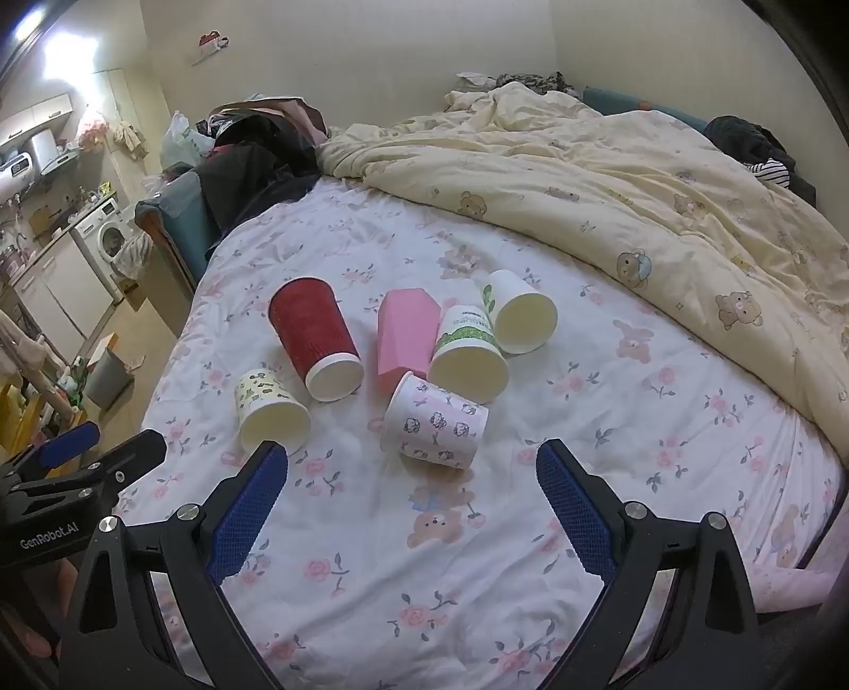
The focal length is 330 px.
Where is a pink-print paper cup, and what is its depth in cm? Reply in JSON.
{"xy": [431, 425], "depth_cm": 23.3}
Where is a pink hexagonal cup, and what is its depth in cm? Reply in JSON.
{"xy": [408, 315], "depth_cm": 31.7}
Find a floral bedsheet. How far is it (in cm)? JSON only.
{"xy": [340, 600], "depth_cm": 18.7}
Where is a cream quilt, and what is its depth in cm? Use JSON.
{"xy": [635, 195], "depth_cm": 42.5}
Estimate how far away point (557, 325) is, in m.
0.34
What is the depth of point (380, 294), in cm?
44.5
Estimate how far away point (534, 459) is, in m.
0.25
